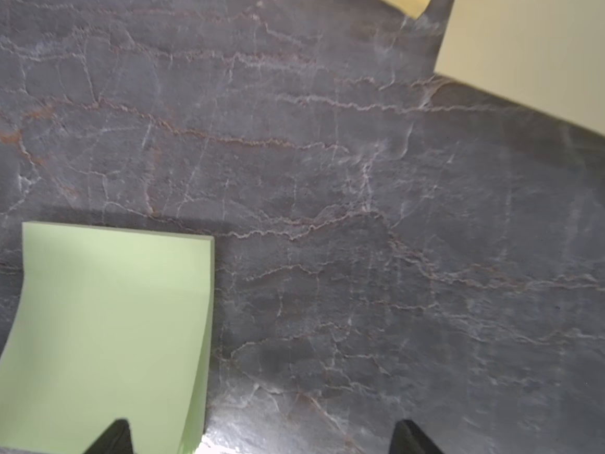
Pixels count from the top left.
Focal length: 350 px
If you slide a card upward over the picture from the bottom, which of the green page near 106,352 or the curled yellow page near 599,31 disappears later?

the curled yellow page

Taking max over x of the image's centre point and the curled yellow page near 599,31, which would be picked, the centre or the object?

the object

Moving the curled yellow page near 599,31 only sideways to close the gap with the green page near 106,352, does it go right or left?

left

